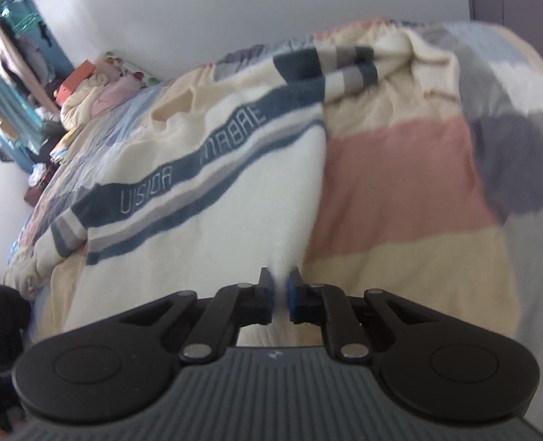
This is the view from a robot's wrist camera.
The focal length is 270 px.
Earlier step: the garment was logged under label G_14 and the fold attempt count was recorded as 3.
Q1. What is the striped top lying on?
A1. A bed with a patterned cover

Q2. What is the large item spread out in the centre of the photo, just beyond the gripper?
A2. A white and navy long-sleeved top

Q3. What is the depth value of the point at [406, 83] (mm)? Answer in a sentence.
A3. The camera sees the point at [406, 83] at a depth of 375 mm.

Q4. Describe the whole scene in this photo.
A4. A white long-sleeved top with dark blue bands is laid out on a bed with a multicoloured striped and patchwork-like cover. A black two-fingered gripper reaches in from the bottom of the view. Some bundled fabric items and string lights can be seen at the upper left, with a pale wall behind the bed.

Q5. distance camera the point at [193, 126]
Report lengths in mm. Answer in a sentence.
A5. The depth of the point at [193, 126] is 554 mm.

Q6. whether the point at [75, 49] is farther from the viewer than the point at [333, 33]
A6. yes

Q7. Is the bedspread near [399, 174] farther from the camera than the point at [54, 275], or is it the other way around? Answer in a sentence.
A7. Checking the bedspread near [399, 174] against the point at [54, 275], the farther from the camera turns out to be the point at [54, 275].

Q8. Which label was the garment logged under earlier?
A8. The garment was logged under label G_14.

